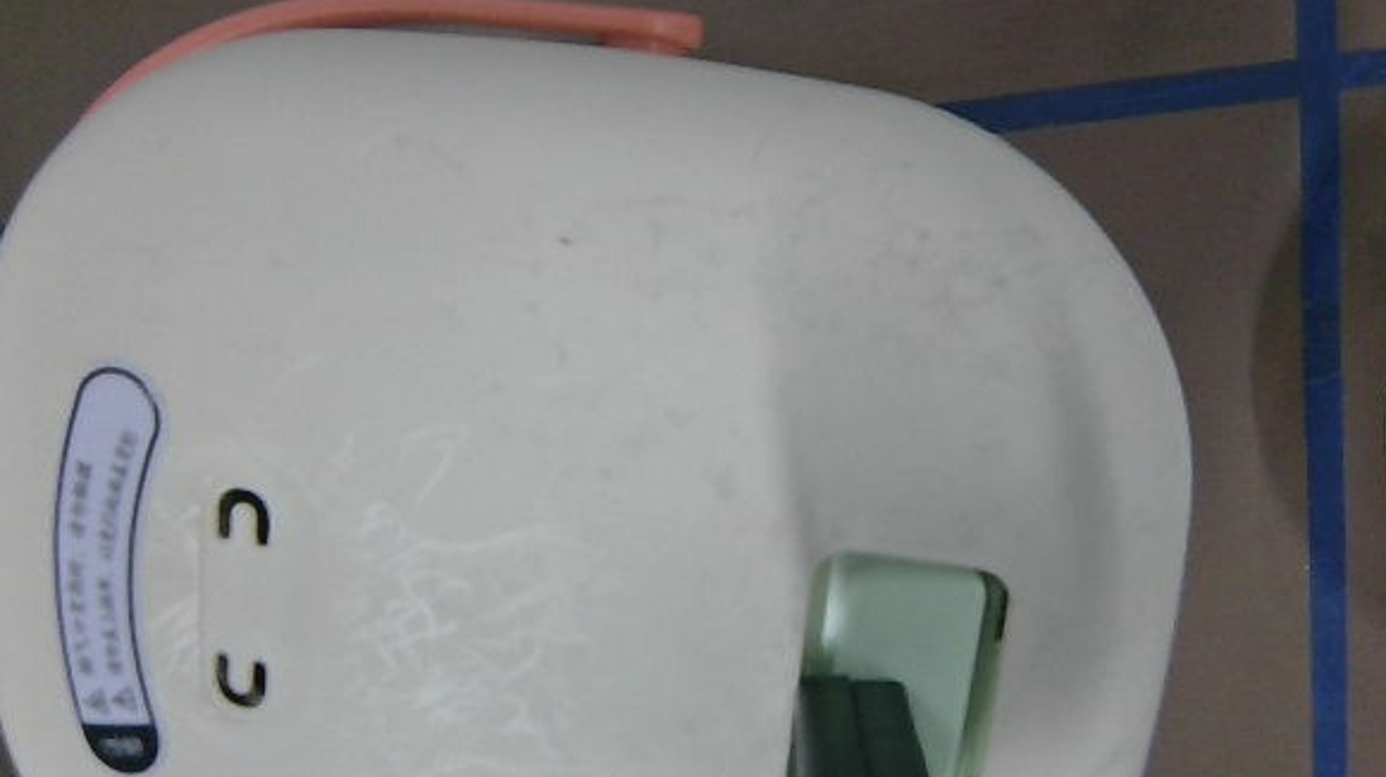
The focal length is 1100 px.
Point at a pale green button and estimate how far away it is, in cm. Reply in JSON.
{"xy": [931, 649], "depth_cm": 15.1}
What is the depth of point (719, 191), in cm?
14.8
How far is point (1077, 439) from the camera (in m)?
0.149
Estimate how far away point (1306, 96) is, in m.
0.301
